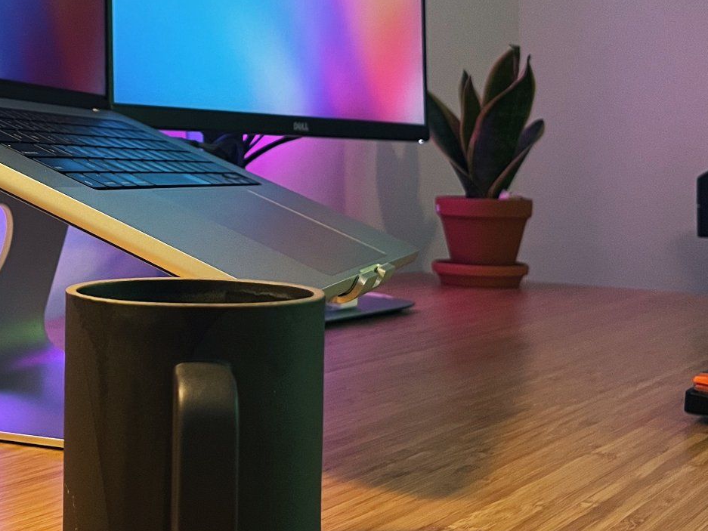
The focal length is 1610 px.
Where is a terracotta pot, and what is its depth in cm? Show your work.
Pixel: (483, 228)
Edges: (443, 228), (523, 226)
Apparent size = sqrt((523 - 443)**2 + (228 - 226)**2) = 80 px
True size ~ 7.7 cm
Depth = focal length * true size / apparent size = 1610 * 7.7 / 80 = 155.0 cm
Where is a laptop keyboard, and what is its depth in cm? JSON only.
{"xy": [92, 148], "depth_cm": 85.4}
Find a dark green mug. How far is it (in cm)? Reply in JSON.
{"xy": [193, 439], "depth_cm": 53.4}
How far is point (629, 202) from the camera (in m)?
2.027
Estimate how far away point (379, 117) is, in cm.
141.1
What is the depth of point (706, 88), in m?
1.946
